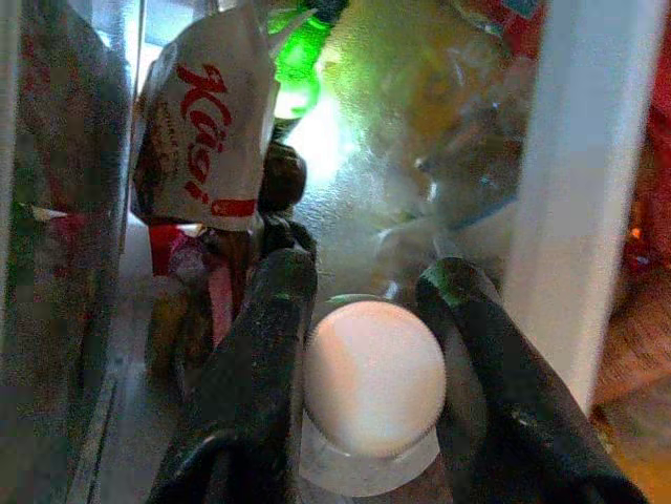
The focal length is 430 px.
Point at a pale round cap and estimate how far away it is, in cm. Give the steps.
Pixel: (373, 357)
Edges: (374, 301), (374, 456)
Apparent span = 456 − 301 = 155 px
Actual span ≈ 2.7 cm
Depth = focal length × actual span ÷ apparent span = 430 × 2.7 ÷ 155 = 7.5 cm
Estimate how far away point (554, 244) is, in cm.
13.3
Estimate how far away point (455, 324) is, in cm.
7.7
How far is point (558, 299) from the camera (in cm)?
13.2
